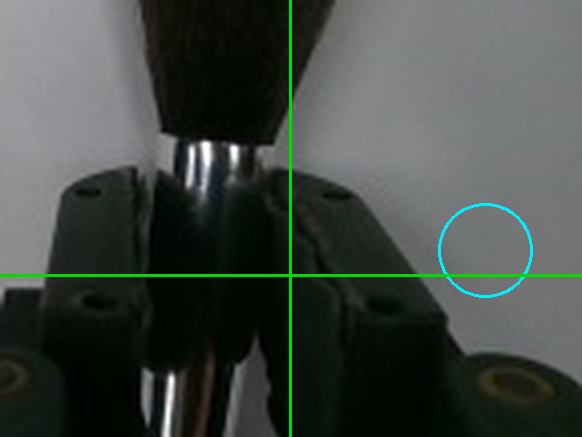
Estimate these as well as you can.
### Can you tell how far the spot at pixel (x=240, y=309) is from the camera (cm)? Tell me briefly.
Roughly 8.9 cm.

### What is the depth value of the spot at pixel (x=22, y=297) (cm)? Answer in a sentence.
I'd say 8.4 cm.

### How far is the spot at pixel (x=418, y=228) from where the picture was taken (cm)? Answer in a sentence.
Its depth is about 11.9 cm.

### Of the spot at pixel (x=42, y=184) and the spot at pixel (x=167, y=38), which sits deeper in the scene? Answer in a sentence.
The spot at pixel (x=42, y=184) is the farther one.

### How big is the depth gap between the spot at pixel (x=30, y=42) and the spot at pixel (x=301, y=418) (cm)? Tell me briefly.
About 2.6 cm.

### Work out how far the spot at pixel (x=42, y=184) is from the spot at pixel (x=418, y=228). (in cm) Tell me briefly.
4.9 cm or so.

